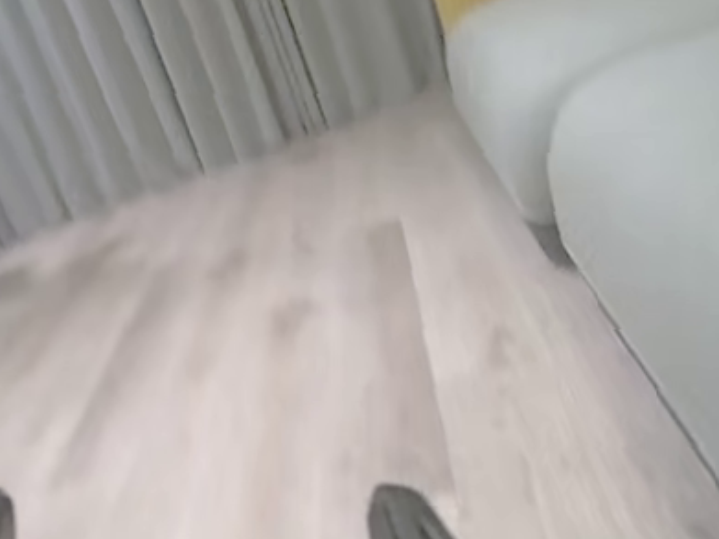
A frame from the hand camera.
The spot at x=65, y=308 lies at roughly 2.59 meters from the camera.
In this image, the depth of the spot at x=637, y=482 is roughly 1.11 meters.
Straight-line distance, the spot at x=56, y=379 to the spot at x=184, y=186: 1.64 meters.
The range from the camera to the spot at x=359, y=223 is 2.39 meters.
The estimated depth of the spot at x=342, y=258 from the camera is 2.19 meters.
